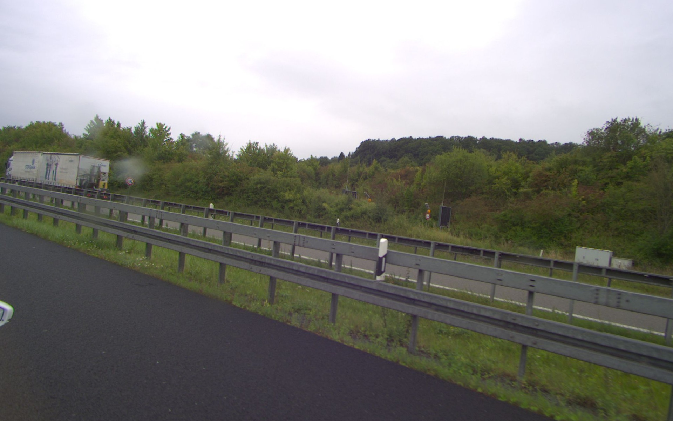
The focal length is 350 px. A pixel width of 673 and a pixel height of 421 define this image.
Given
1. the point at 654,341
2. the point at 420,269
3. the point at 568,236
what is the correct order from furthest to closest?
the point at 568,236 → the point at 654,341 → the point at 420,269

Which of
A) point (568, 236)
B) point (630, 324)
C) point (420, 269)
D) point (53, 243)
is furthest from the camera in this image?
point (568, 236)

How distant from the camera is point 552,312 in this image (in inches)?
276

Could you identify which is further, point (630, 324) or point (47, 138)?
point (47, 138)

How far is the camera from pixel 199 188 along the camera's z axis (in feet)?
111

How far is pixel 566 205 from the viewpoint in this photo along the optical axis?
1334 inches

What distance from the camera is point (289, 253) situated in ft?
35.5

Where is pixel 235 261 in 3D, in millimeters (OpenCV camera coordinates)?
(-1815, 699, 6097)

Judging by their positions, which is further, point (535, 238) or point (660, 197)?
point (535, 238)

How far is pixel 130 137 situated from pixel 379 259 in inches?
2137

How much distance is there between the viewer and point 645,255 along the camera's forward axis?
96.1 ft

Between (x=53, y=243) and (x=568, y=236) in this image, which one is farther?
(x=568, y=236)

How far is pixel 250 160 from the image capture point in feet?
112

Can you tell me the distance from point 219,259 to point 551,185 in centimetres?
4537

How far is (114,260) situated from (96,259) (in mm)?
425

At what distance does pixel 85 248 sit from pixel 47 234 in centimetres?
201

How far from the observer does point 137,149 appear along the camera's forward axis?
157 feet

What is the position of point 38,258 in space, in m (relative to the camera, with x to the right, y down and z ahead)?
(-5.82, 0.72, 6.72)

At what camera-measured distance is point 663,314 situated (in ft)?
10.8

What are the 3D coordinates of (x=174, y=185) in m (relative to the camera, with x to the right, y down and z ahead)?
(-17.20, -3.52, 36.36)

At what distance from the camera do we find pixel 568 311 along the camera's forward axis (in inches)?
280

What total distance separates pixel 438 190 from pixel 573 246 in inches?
921

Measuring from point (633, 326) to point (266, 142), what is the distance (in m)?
36.0
